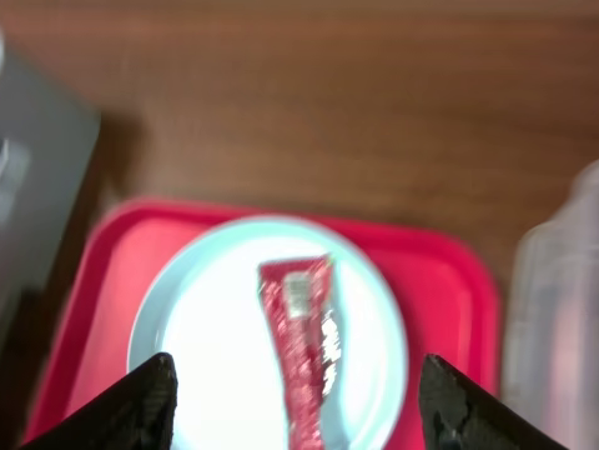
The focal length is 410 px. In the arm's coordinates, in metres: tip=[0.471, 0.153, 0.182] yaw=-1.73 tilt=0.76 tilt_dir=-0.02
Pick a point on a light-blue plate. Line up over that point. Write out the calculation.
Light-blue plate: at (199, 323)
Spot straight below the gripper: (333, 365)
Error right in the picture ≈ -0.097 m
Error up in the picture ≈ 0.029 m
Picture right, in the arm's axes = (cos(yaw), sin(yaw)) = (cos(-1.73), sin(-1.73)) = (-0.159, -0.987)
Picture up, in the arm's axes = (-sin(yaw), cos(yaw)) = (0.987, -0.159)
Move = error right * picture right + error up * picture up = -0.097 * (-0.159, -0.987) + 0.029 * (0.987, -0.159) = (0.044, 0.091) m
Target = tip + move = (0.471, 0.153) + (0.044, 0.091) = (0.515, 0.244) m
Length of the move = sqrt(0.044^2 + 0.091^2) = 0.101 m
Lined up before moving (within 0.02 m)? 0.101 >= 0.02, so no
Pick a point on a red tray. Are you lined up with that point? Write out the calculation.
Red tray: at (438, 276)
Spot straight below the gripper: (333, 365)
Error right in the picture ≈ 0.074 m
Error up in the picture ≈ 0.059 m
Picture right, in the arm's axes = (cos(yaw), sin(yaw)) = (cos(-1.73), sin(-1.73)) = (-0.159, -0.987)
Picture up, in the arm's axes = (-sin(yaw), cos(yaw)) = (0.987, -0.159)
Move = error right * picture right + error up * picture up = 0.074 * (-0.159, -0.987) + 0.059 * (0.987, -0.159) = (0.046, -0.082) m
Target = tip + move = (0.471, 0.153) + (0.046, -0.082) = (0.517, 0.071) m
Length of the move = sqrt(0.046^2 + (-0.082)^2) = 0.094 m
Lined up (within 0.02 m)? 0.094 >= 0.02, so no
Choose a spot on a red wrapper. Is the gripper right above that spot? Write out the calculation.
Red wrapper: at (293, 280)
Spot straight below the gripper: (333, 365)
Error right in the picture ≈ -0.026 m
Error up in the picture ≈ 0.057 m
Picture right, in the arm's axes = (cos(yaw), sin(yaw)) = (cos(-1.73), sin(-1.73)) = (-0.159, -0.987)
Picture up, in the arm's axes = (-sin(yaw), cos(yaw)) = (0.987, -0.159)
Move = error right * picture right + error up * picture up = -0.026 * (-0.159, -0.987) + 0.057 * (0.987, -0.159) = (0.060, 0.017) m
Target = tip + move = (0.471, 0.153) + (0.060, 0.017) = (0.531, 0.170) m
Length of the move = sqrt(0.060^2 + 0.017^2) = 0.062 m
Lined up (within 0.02 m)? 0.062 >= 0.02, so no
